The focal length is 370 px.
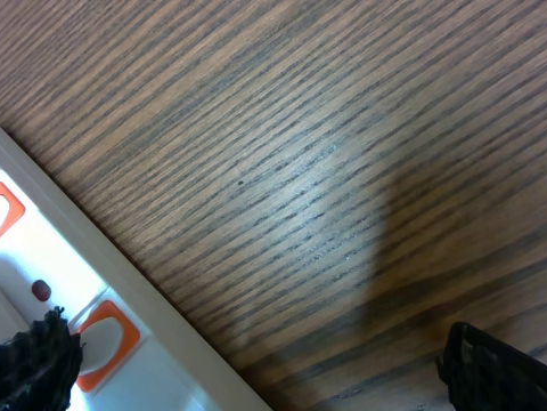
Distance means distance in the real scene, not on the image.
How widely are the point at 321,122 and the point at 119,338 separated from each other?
8.6 centimetres

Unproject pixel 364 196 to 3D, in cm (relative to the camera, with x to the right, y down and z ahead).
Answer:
(2.7, -0.3, 10.9)

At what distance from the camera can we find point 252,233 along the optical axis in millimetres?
118

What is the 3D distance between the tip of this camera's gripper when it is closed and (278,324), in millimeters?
21

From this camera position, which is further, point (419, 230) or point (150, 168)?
point (150, 168)

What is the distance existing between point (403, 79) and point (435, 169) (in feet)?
0.090

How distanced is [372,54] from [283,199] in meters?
0.050

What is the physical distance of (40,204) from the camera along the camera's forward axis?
116 mm

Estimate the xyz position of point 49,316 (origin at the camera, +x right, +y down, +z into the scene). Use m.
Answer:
(-0.064, 0.032, 0.104)

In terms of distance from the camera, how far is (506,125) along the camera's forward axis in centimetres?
10.0

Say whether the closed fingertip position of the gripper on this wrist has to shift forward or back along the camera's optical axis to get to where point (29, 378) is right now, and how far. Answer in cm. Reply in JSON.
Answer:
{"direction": "back", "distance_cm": 2.2}

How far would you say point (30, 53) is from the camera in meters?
0.138

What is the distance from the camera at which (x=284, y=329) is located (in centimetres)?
11.5

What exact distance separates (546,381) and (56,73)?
16.7cm

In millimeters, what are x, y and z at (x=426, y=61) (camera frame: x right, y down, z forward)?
(43, -41, 105)

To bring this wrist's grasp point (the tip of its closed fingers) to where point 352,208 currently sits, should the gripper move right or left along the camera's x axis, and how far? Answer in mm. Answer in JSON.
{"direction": "right", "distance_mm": 25}

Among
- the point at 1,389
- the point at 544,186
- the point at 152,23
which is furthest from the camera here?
the point at 152,23

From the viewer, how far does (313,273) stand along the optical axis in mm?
113

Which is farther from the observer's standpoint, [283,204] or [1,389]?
[283,204]

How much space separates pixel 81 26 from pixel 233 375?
0.132 m

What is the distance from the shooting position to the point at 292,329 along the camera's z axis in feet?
0.376

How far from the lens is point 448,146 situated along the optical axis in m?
0.104

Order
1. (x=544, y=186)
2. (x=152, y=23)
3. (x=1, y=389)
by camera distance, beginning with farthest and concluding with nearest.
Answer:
(x=152, y=23)
(x=544, y=186)
(x=1, y=389)

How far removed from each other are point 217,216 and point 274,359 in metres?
0.048

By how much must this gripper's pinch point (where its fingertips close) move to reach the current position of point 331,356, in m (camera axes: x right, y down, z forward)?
(0.019, 0.011, 0.017)

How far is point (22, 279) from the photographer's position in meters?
0.108
